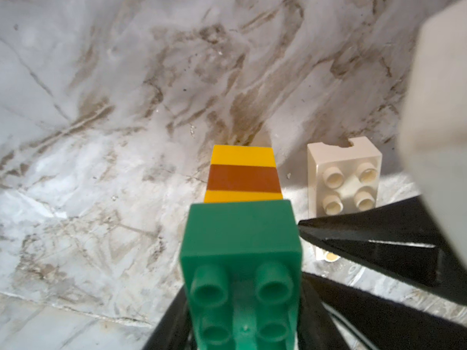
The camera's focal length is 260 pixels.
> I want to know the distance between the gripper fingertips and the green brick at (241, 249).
It's 0.04 m.
